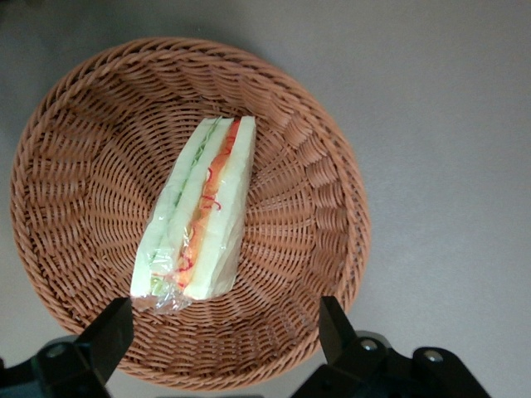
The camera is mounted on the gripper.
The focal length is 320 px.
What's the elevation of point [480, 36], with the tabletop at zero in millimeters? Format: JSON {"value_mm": 0}
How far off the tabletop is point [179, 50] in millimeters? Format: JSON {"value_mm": 59}
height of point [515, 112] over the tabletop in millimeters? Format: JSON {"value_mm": 0}
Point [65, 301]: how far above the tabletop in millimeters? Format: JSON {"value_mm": 42}
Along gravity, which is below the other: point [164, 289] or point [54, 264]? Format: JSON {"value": "point [54, 264]"}
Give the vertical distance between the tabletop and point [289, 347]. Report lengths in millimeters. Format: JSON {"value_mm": 46}
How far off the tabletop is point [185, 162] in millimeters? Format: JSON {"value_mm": 64}
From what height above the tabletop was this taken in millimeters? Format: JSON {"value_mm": 291}
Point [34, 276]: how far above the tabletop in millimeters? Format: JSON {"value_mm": 48}
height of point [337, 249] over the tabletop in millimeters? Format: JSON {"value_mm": 40}
